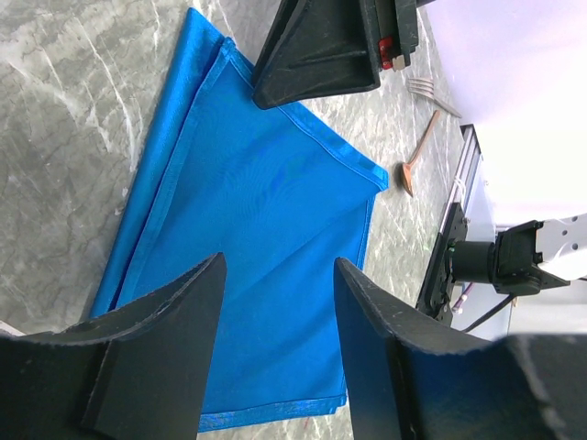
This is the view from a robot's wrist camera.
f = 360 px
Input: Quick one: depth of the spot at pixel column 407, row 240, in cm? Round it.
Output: 46
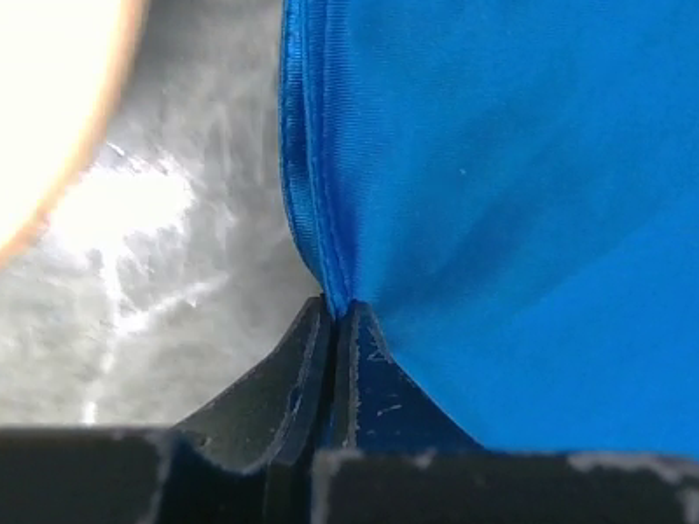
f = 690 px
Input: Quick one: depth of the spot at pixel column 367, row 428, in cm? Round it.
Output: 8
